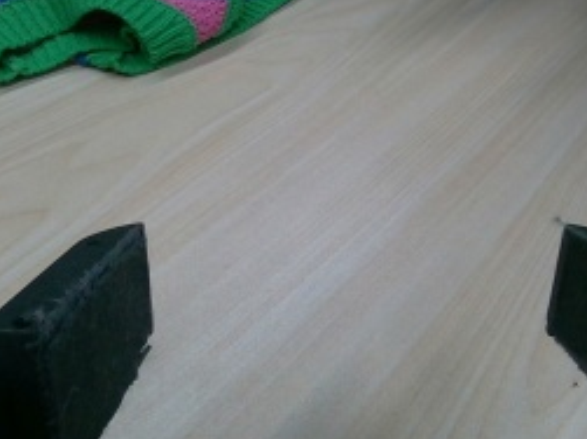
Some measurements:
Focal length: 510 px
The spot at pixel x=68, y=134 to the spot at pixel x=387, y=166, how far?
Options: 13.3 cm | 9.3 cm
13.3 cm
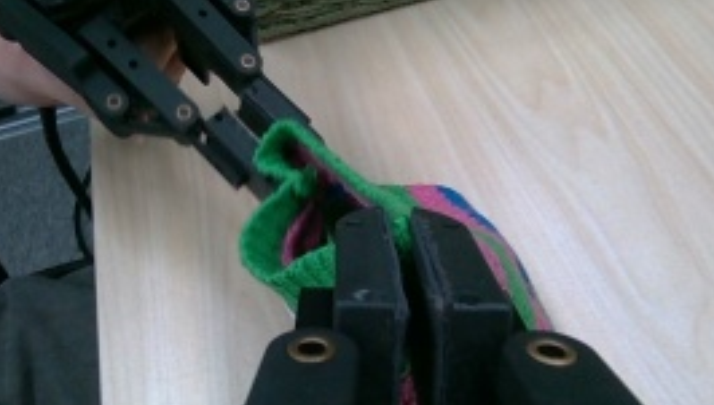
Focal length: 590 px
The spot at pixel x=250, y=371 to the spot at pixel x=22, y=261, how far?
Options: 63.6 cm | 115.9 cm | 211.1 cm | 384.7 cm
115.9 cm
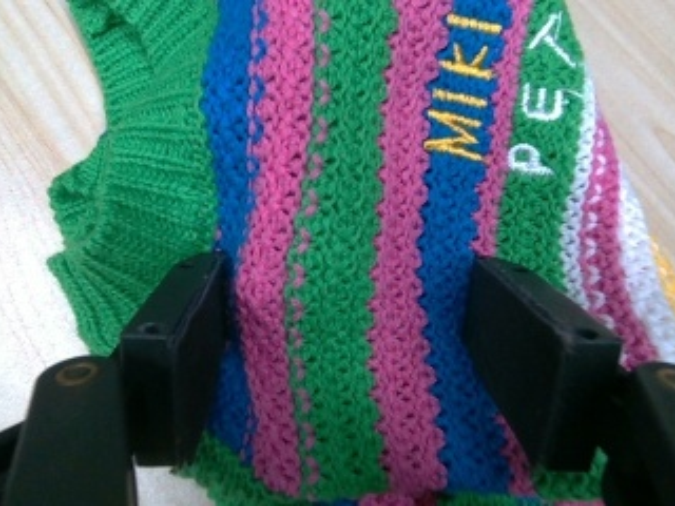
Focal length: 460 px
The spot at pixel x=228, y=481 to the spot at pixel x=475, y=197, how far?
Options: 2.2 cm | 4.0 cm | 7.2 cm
7.2 cm
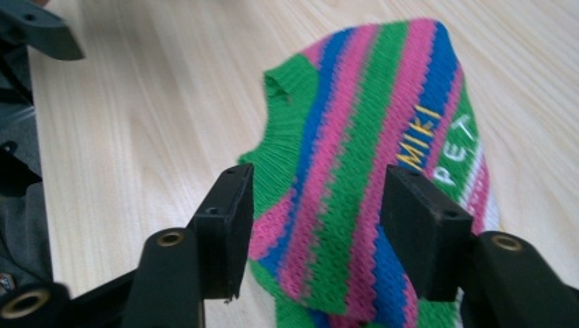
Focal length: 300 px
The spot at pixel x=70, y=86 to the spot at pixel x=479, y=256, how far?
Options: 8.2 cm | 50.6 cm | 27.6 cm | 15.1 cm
27.6 cm
